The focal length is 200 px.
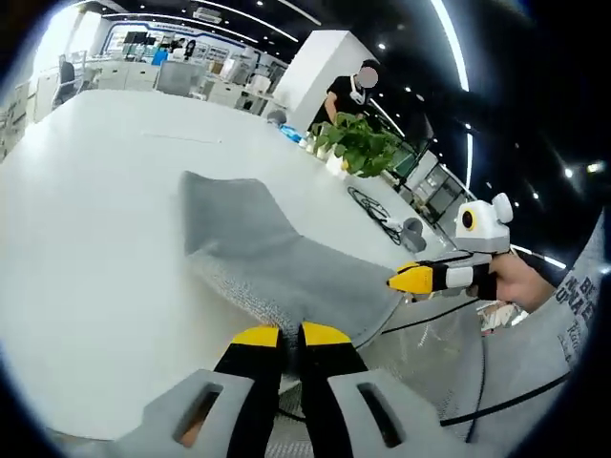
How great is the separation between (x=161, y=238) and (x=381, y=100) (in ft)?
21.325

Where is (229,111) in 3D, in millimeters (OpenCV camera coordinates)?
(-354, -621, 856)

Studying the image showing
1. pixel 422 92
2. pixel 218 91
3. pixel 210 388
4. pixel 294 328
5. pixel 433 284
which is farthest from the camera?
pixel 422 92

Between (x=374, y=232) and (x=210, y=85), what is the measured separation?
109.45 inches

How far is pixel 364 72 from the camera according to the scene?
1.267 m

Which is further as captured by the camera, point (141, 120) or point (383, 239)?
point (383, 239)

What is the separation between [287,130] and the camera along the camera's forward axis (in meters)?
1.016

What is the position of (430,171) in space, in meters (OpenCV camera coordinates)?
(4.122, -1.937, 5.185)

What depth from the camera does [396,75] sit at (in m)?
3.102

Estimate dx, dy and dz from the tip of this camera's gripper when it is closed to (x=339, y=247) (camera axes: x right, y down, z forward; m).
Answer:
(0.091, -0.018, 0.314)

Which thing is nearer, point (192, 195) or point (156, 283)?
point (156, 283)

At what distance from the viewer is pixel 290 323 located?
10.9 cm

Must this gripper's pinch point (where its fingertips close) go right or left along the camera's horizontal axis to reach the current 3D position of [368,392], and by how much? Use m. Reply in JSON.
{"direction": "right", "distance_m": 0.026}

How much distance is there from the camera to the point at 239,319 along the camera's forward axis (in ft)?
0.678

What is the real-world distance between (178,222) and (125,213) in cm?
8.5

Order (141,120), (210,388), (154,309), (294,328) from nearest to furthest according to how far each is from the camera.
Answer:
(210,388) → (294,328) → (154,309) → (141,120)

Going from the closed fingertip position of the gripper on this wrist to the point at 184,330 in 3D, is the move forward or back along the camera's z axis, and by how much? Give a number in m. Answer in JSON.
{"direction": "forward", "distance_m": 0.038}

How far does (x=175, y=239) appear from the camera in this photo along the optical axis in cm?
22.9

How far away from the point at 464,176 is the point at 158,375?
6747mm

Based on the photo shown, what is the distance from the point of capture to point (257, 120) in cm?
95.5

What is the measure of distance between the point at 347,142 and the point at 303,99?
9.086 feet

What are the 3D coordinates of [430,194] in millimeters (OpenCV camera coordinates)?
(4127, -1219, 5330)

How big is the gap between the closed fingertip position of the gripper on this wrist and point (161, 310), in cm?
14.4

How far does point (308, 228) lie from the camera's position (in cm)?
42.9

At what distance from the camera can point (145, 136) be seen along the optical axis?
0.347 meters

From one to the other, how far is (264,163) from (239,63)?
344.2 cm

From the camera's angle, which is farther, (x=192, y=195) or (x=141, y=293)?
(x=192, y=195)
